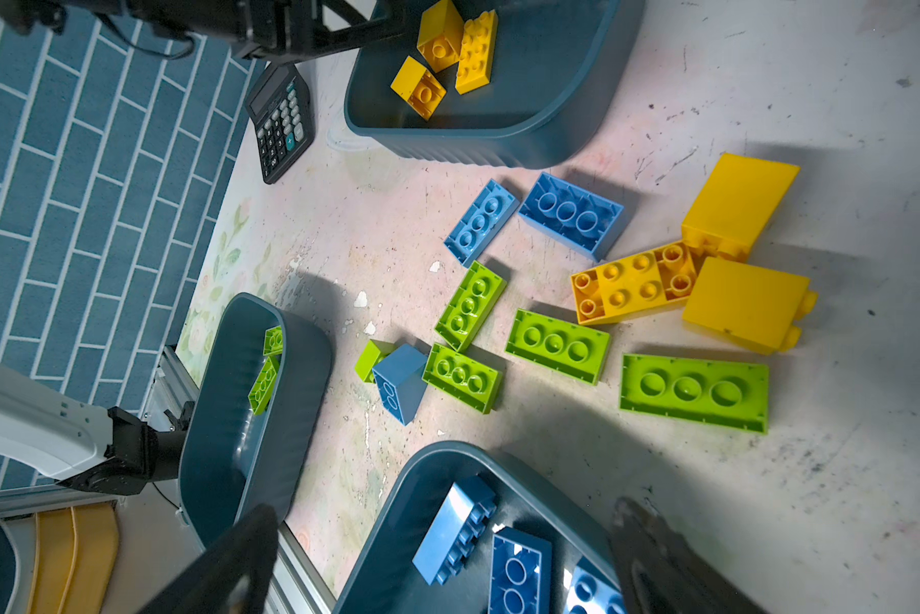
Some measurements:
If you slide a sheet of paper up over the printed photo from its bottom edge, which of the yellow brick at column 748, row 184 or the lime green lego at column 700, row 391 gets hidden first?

the lime green lego

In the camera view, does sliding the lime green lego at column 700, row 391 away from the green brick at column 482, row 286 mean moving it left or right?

right

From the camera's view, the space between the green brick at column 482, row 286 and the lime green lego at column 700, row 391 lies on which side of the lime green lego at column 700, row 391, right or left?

left

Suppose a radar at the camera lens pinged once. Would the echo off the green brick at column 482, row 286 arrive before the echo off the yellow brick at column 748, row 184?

no

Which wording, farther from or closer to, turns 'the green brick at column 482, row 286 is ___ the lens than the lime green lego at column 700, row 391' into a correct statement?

farther from

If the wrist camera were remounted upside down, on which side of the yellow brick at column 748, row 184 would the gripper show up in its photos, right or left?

right

